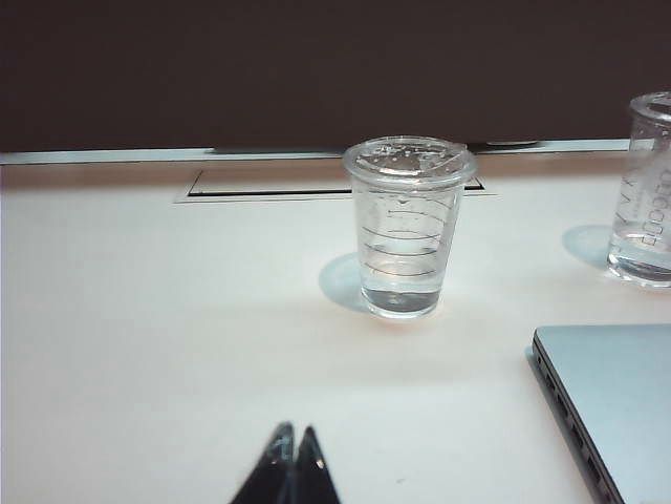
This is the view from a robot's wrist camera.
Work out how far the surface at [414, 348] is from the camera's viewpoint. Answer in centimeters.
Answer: ~35.4 centimeters
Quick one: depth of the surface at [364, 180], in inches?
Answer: ~12.7 inches
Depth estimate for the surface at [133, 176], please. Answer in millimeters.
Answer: ~678 millimeters
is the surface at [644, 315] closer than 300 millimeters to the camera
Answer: no
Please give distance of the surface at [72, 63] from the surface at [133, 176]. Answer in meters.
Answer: ~0.167 meters
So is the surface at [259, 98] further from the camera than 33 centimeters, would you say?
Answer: yes
